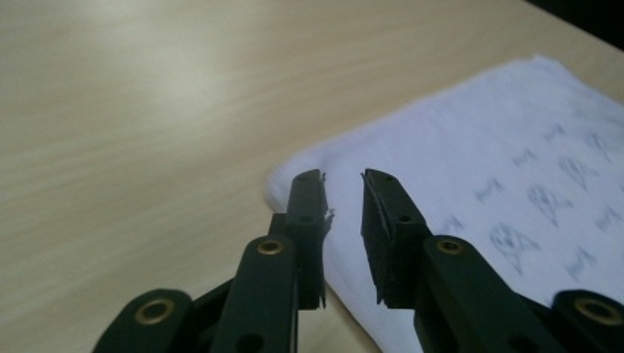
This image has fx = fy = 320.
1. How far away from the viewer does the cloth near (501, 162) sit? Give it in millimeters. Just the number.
244
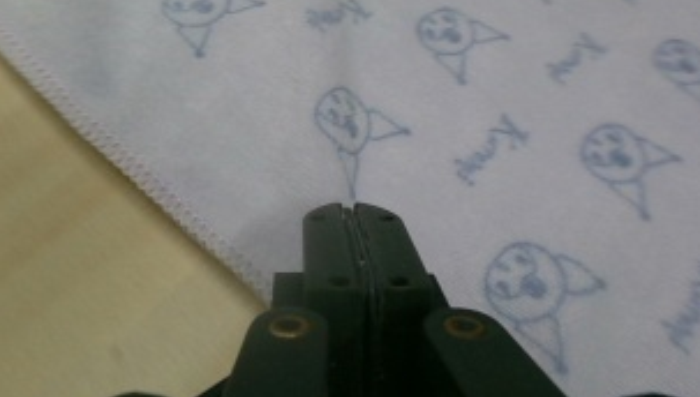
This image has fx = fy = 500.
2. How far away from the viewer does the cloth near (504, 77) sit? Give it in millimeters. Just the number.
188
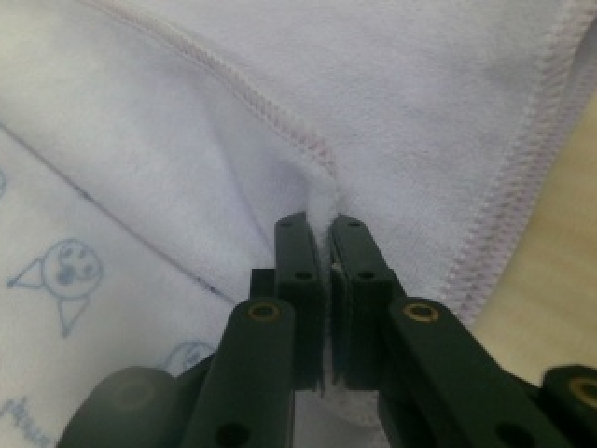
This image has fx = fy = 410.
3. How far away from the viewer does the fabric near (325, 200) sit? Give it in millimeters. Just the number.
110
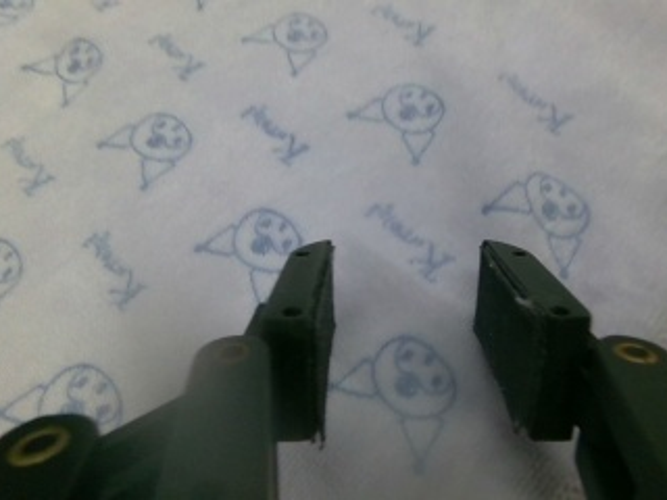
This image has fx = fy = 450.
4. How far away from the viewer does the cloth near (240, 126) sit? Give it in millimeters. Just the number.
169
